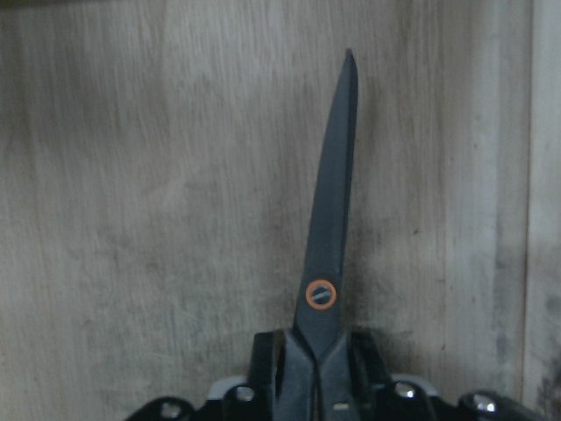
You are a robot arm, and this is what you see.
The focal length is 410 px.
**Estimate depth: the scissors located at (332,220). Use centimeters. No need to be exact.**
14 centimeters

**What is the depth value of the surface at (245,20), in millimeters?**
143 millimeters

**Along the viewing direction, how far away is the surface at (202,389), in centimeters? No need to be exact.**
17 centimeters

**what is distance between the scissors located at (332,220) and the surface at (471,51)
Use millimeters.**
70 millimeters

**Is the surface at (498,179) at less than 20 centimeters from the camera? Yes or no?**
yes

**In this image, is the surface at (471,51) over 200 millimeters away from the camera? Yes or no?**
no

